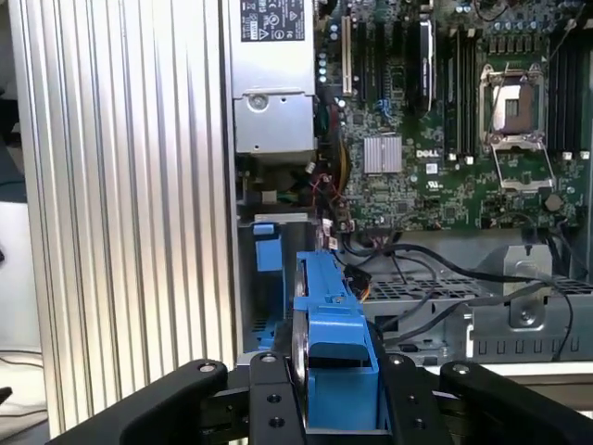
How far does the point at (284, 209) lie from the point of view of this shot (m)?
From the viewpoint of this photo, the point at (284, 209) is 0.368 meters away.
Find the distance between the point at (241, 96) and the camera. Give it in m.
In this image, the depth of the point at (241, 96) is roughly 0.288 meters.
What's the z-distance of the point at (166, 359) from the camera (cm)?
The camera is separated from the point at (166, 359) by 47.8 centimeters.
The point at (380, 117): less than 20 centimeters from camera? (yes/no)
no
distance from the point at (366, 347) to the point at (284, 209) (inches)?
The distance of the point at (366, 347) from the point at (284, 209) is about 10.5 inches.
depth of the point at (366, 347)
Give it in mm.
The point at (366, 347) has a depth from the camera of 108 millimeters.
